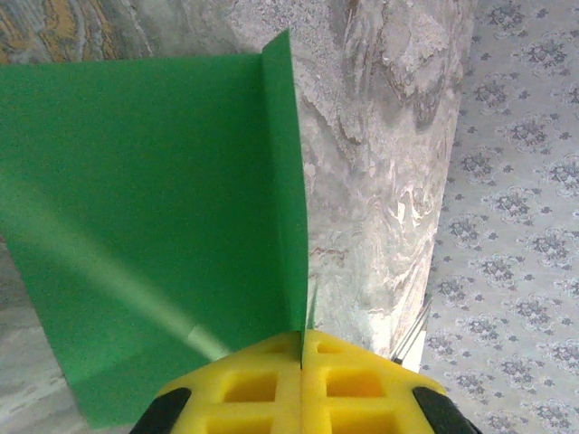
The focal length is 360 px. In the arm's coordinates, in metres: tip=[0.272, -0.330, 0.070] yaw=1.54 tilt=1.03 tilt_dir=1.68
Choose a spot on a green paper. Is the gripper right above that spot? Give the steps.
Green paper: at (154, 198)
Where the gripper would land: (171, 298)
Offset right in the image ~ -0.001 m
Offset up in the image ~ 0.035 m
Image right, in the arm's axes = (cos(yaw), sin(yaw)) = (cos(1.54), sin(1.54)) = (0.031, 1.000)
Image up, in the arm's axes = (-sin(yaw), cos(yaw)) = (-1.000, 0.031)
Move = offset right * image right + offset up * image up = -0.001 * (0.031, 1.000) + 0.035 * (-1.000, 0.031) = (-0.035, 0.000) m
New position = tip + move = (0.272, -0.330) + (-0.035, 0.000) = (0.237, -0.330) m
Distance to move = sqrt((-0.035)**2 + 0.000**2) = 0.035 m
Lined up (within 0.02 m)? 0.035 >= 0.02, so no
